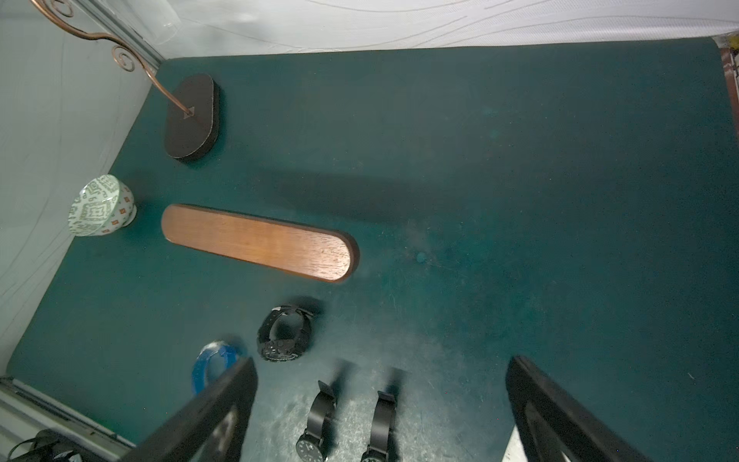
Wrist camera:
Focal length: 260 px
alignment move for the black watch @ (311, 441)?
Pointing the fingers straight at the black watch @ (311, 441) calls for a shift of 8.2 centimetres left and 27.3 centimetres down.
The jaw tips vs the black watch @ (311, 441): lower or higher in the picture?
In the picture, the jaw tips appear higher than the black watch @ (311, 441).
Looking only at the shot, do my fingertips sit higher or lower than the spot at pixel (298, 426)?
In the shot, the fingertips appear higher than the spot at pixel (298, 426).
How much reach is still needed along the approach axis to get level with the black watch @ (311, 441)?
The along-axis distance from the fingertips to the black watch @ (311, 441) works out to 10.9 centimetres.
